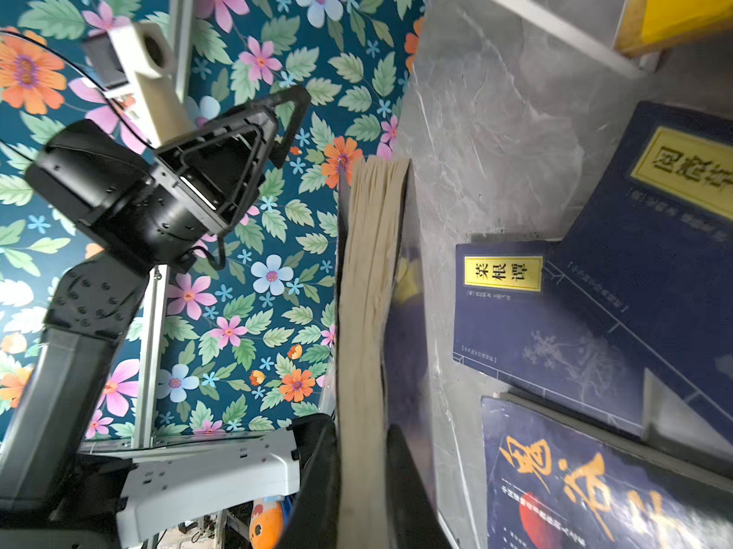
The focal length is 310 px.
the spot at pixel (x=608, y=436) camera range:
22.5 cm.
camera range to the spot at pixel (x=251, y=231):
63.0 cm.
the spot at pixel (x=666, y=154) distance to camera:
18.9 cm.
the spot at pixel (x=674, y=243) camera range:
19.4 cm.
